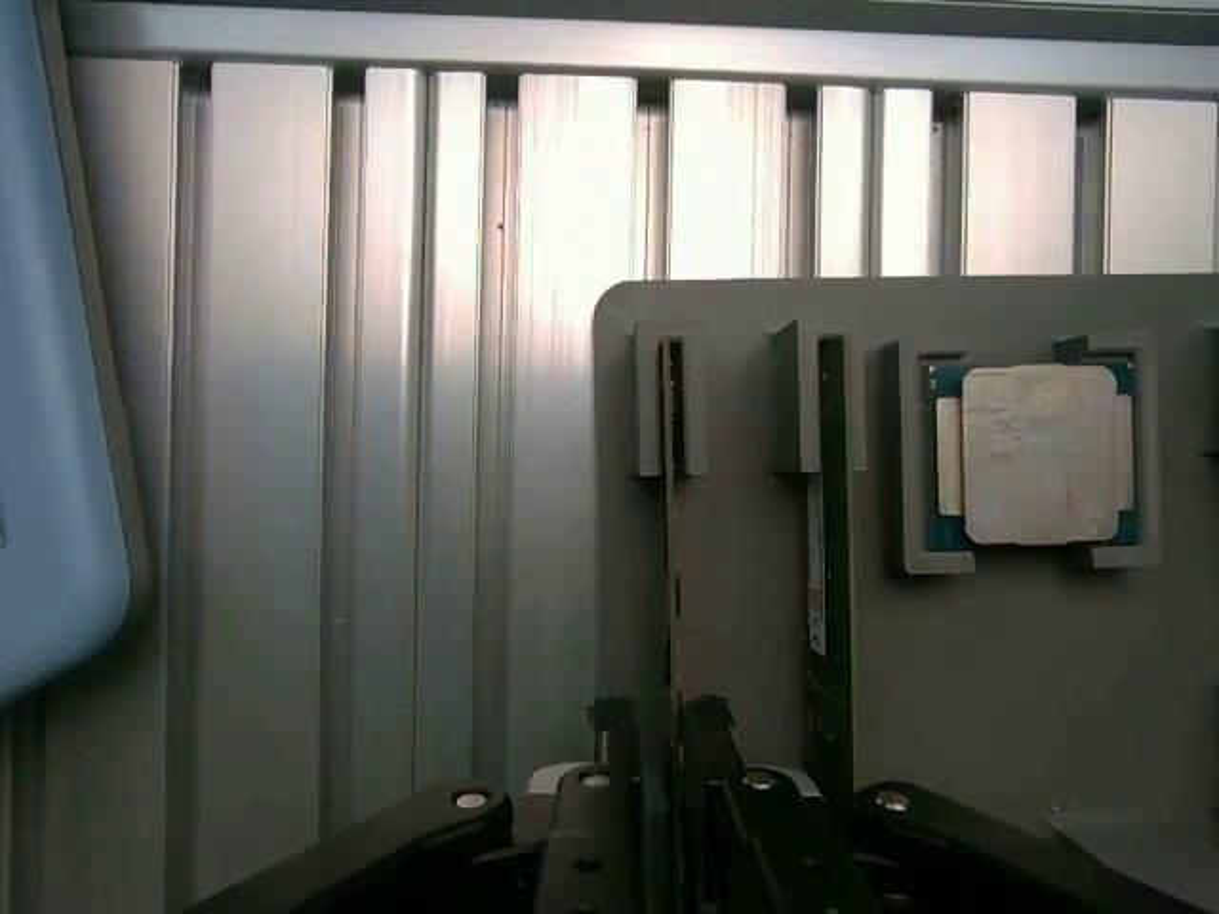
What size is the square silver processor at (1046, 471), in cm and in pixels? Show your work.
Real span ≈ 4.3 cm
Edges: (1043, 366), (1049, 543)
Span in the image = √((1049 - 1043)² + (543 - 366)²) = 177 px
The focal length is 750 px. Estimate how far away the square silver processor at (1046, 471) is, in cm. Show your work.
Distance from the camera = focal length · real span / span in the image = 750 · 4.3 / 177 = 18.2 cm
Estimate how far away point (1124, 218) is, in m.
0.201
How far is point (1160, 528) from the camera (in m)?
0.194
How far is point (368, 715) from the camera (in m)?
0.194
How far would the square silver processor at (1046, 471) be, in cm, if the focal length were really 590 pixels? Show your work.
Distance from the camera = focal length · real span / span in the image = 590 · 4.3 / 177 = 14.3 cm
